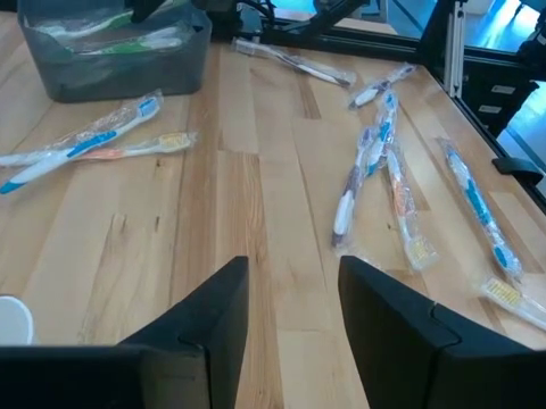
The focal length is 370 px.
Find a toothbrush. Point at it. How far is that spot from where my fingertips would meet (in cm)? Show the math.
Where the fingertips would meet: at (300, 272), depth ≈ 11.0 cm
Toothbrush: at (148, 107), depth ≈ 39.6 cm
Ahead = object depth - fingertip depth = 39.6 - 11.0 = 28.6 cm
Right of the fingertips ≈ -13.7 cm
Down from the fingertips ≈ -12.7 cm
Straight-line distance = √(ahead² + right² + down²) = √(28.6² + (-13.7)² + (-12.7)²) = 34.2 cm
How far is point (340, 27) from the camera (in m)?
0.65
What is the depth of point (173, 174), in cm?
35.6
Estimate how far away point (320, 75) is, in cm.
55.2
